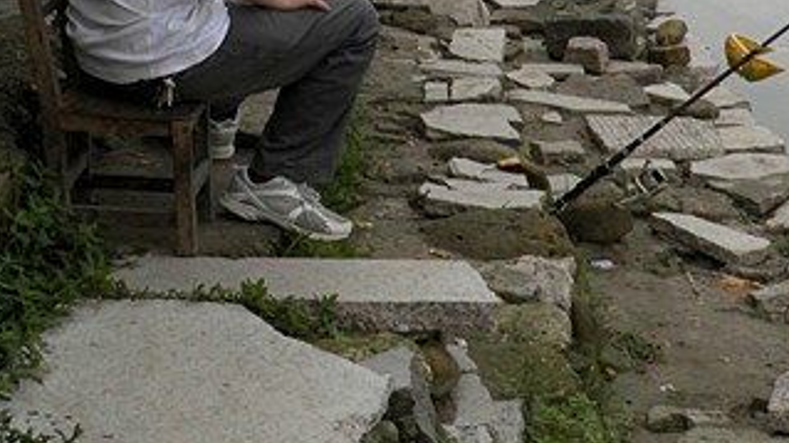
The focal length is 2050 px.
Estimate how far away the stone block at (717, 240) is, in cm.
660.5
